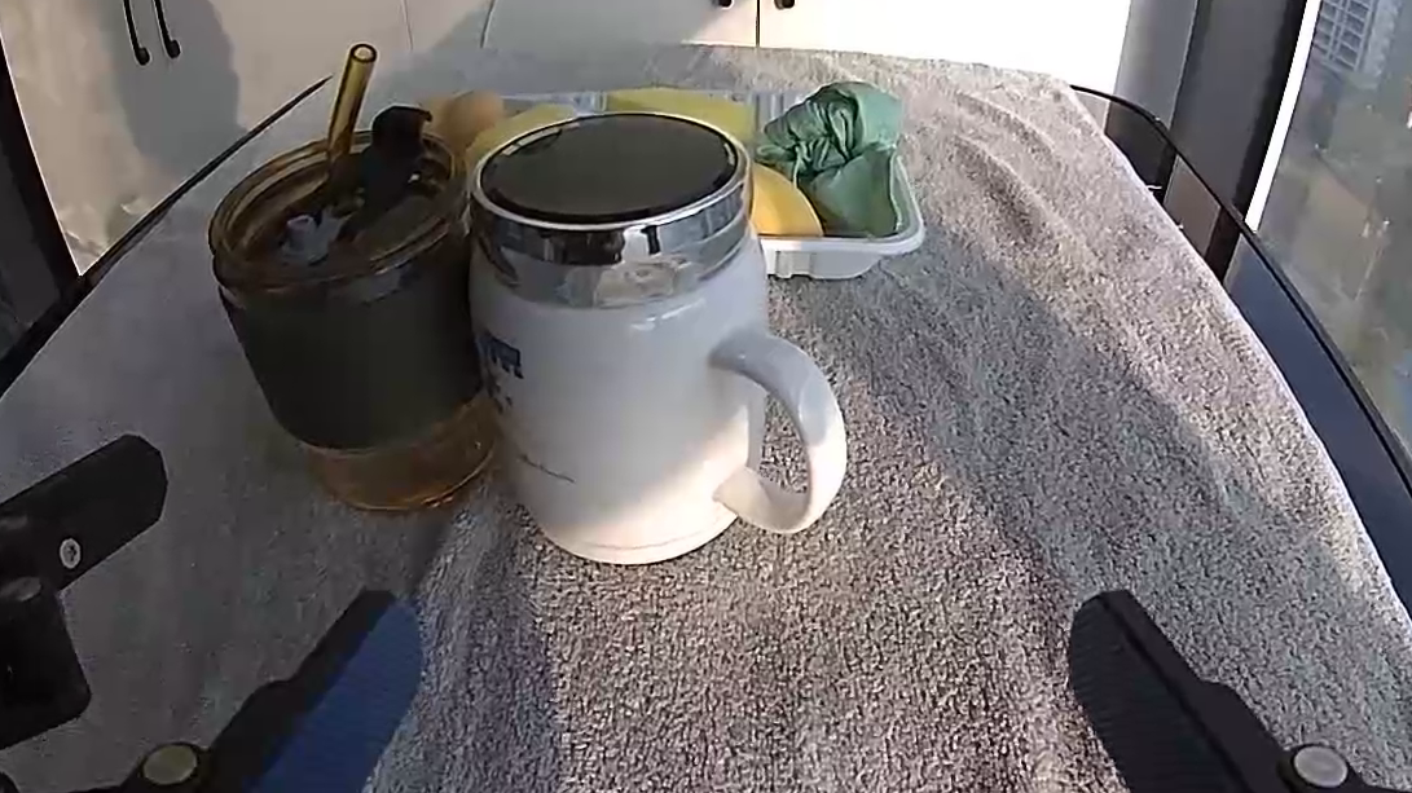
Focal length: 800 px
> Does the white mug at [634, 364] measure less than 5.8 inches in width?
yes
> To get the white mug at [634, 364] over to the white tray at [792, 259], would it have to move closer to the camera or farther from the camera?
farther
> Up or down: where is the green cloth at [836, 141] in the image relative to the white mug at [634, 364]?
up
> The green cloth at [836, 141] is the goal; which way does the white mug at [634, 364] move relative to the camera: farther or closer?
farther
